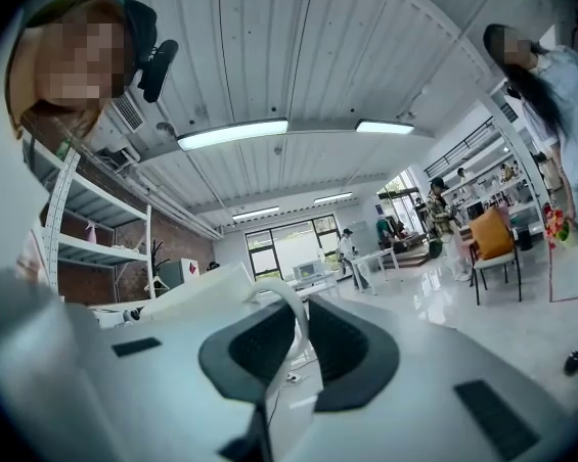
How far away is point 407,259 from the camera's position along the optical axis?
3.815 meters

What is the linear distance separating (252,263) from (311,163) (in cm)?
345.9

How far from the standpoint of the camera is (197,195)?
305.3 centimetres

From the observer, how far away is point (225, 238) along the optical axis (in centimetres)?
495.4

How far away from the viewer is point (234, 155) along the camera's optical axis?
89.06 inches

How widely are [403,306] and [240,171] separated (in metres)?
3.530

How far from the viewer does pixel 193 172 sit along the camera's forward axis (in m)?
2.337

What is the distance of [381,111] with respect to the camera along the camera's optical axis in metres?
1.835

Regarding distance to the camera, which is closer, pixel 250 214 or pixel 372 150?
pixel 372 150

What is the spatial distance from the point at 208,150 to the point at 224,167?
0.477 metres

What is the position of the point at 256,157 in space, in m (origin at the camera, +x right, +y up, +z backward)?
(-0.572, 1.240, -2.444)

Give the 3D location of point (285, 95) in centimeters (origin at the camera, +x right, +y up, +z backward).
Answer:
(-6.2, 160.7, -145.3)

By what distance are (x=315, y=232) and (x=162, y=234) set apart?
4.107 m

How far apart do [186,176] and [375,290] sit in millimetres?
4346

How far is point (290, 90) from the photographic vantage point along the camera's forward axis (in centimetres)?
139.3

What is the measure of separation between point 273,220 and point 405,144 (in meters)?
4.332

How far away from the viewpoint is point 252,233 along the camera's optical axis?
195.87 inches

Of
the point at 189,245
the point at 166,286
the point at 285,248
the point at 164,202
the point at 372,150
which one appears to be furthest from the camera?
the point at 285,248

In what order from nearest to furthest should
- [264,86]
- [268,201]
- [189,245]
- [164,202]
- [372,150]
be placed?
[264,86], [164,202], [372,150], [189,245], [268,201]

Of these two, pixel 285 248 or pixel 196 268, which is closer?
pixel 196 268

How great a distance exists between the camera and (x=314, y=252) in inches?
192.43

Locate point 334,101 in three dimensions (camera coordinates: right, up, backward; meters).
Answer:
(0.585, 1.738, -1.619)

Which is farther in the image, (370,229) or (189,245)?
(370,229)
